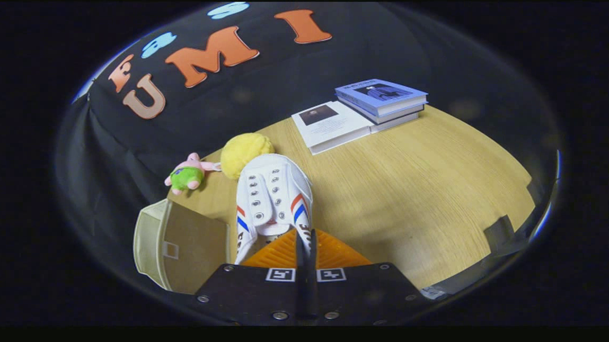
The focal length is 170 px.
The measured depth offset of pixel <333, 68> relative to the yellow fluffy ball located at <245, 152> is 21.4cm.
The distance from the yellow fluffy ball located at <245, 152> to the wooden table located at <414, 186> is 37.7cm.
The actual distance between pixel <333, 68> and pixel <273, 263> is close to 79.0cm.
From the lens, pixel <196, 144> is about 78.8cm away.
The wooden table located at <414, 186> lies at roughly 27.3cm from the camera.
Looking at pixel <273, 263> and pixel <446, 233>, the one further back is pixel <446, 233>.
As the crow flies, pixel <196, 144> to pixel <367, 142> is 83.0cm.
